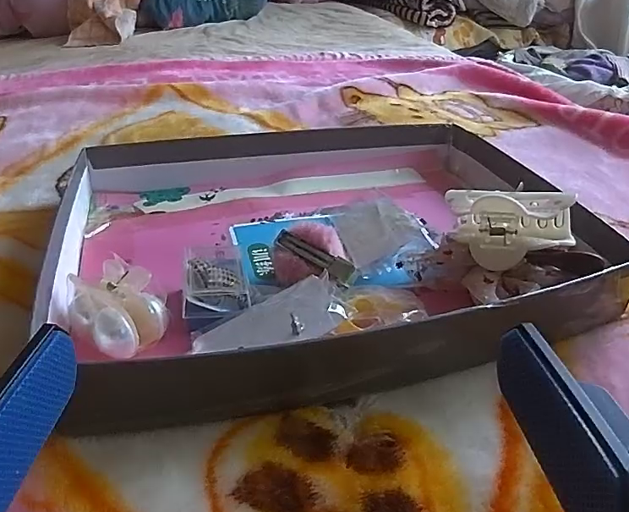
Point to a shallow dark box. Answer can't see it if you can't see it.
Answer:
(285, 384)
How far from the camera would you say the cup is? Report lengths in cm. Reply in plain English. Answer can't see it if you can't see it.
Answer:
can't see it
